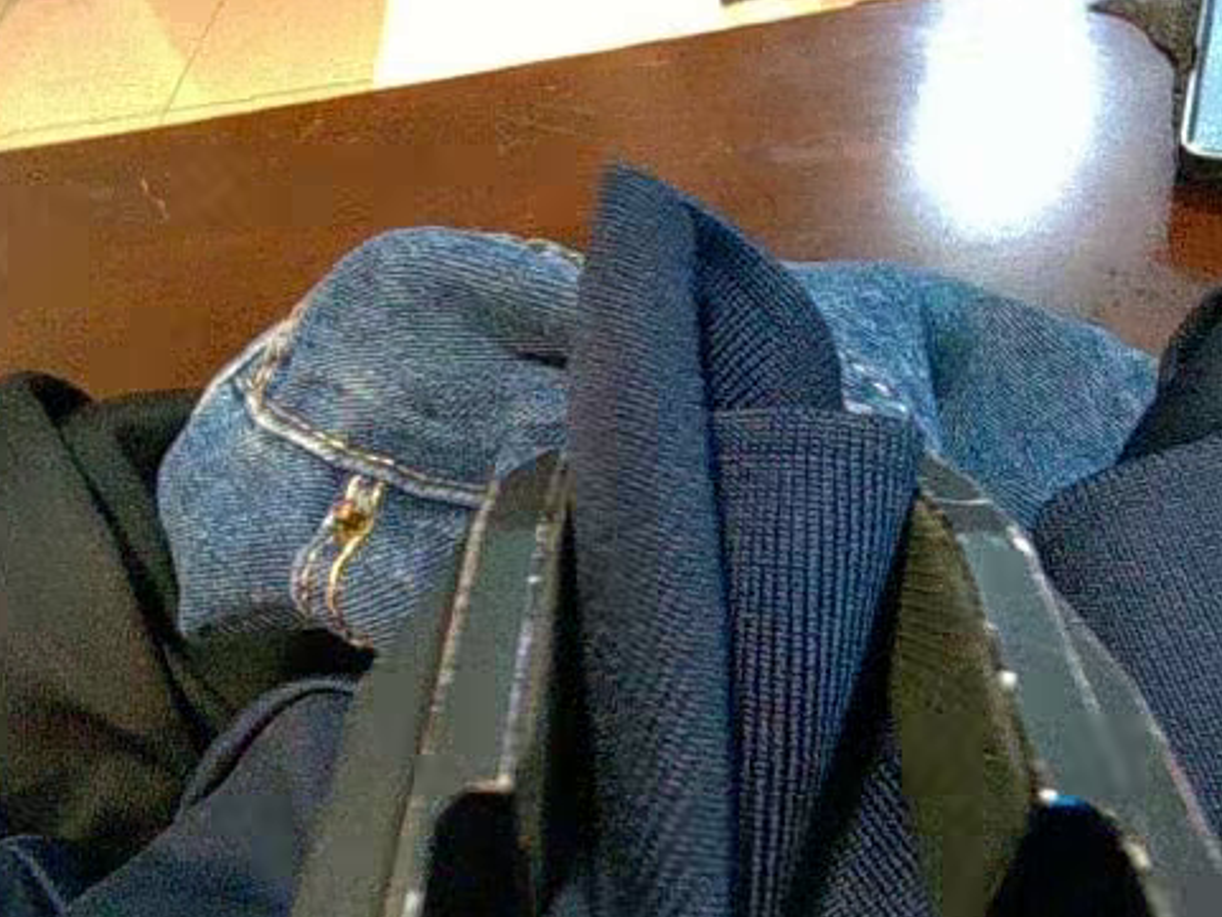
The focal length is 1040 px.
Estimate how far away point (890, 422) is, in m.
0.091
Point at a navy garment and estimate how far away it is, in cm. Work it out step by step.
Pixel: (740, 501)
Edges: (574, 562), (889, 570)
Size in the image = √((889 − 574)² + (570 − 562)²) = 315 px
Physical size ≈ 2.7 cm
Distance = focal length × physical size ÷ size in the image = 1040 × 2.7 ÷ 315 = 8.9 cm
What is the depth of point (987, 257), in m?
0.391
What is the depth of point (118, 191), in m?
0.504
